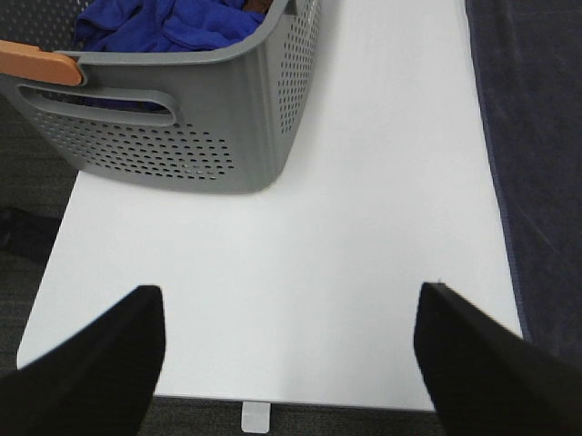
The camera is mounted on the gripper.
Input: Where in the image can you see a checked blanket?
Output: not in this picture
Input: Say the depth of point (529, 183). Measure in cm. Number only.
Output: 43.2
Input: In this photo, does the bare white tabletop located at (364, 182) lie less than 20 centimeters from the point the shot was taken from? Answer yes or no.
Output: no
